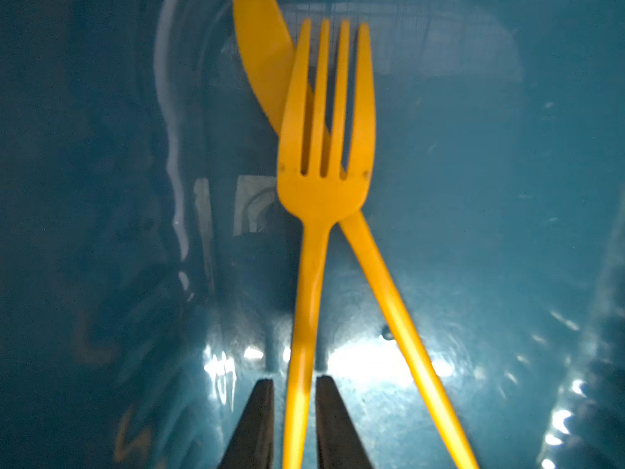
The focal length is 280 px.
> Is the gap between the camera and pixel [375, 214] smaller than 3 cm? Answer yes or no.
no
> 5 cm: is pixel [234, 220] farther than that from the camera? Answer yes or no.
yes
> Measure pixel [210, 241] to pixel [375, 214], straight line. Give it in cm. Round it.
Around 5 cm.
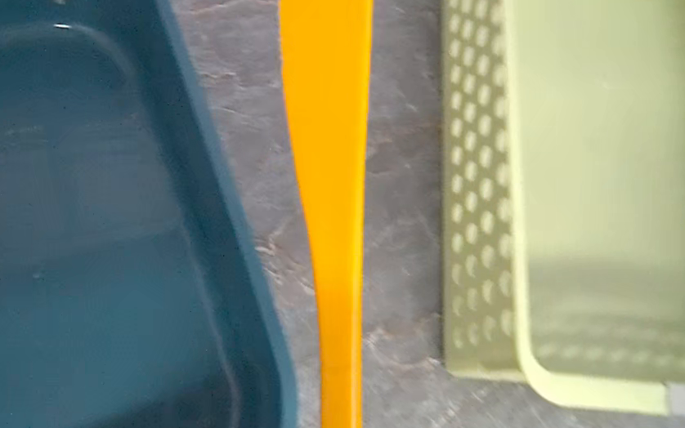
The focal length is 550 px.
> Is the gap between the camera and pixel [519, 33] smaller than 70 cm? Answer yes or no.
yes
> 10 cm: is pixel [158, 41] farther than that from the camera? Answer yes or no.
yes
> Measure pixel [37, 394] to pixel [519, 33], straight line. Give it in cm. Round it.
Around 32 cm.
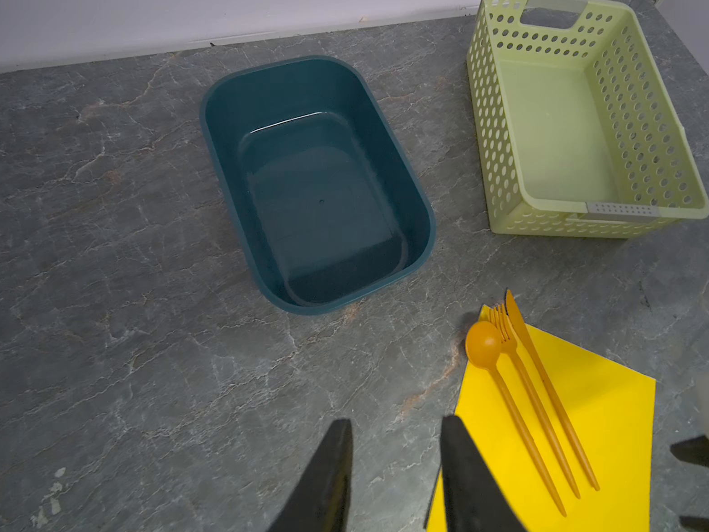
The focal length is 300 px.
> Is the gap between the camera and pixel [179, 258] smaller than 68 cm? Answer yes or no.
yes
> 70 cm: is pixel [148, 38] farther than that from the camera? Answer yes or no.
no
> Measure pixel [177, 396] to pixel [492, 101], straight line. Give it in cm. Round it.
Around 42 cm.
